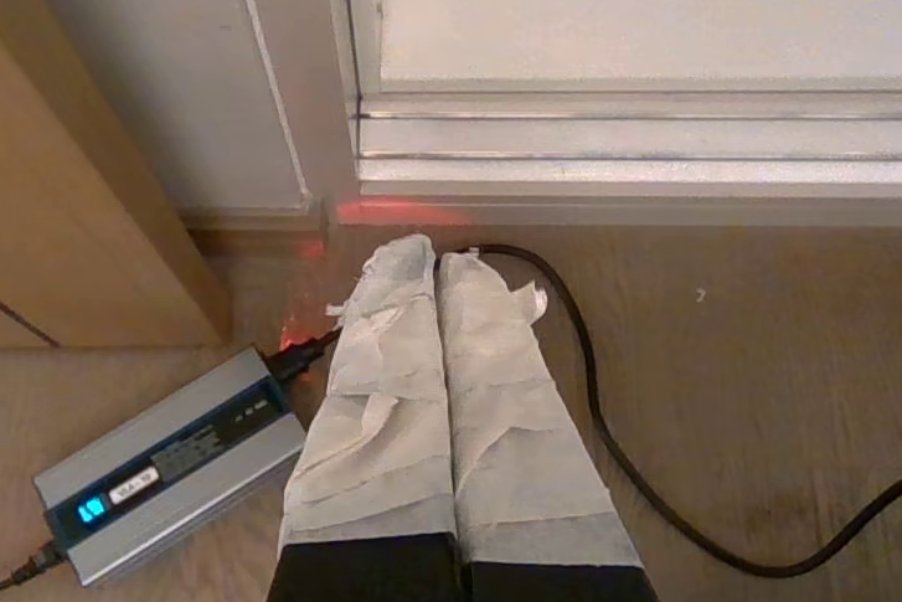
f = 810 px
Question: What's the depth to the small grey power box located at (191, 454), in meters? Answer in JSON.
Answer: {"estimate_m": 0.67}

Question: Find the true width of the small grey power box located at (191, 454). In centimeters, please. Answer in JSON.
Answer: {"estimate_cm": 11}

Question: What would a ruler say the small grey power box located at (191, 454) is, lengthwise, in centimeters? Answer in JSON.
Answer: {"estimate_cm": 22}

